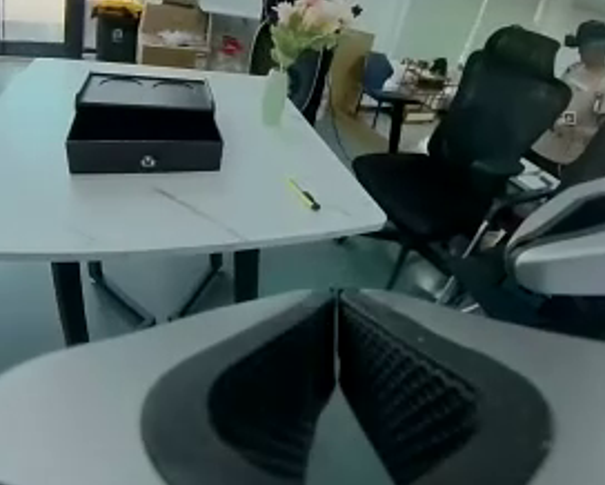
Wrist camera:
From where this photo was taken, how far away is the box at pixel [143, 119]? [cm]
~54.2 centimetres
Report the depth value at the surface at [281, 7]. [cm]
~56.0 centimetres
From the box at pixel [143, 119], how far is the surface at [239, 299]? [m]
~0.485 metres
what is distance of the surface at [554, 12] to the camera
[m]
~3.670 metres
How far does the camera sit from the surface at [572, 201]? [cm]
~17.7 centimetres
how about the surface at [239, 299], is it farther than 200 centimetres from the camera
No
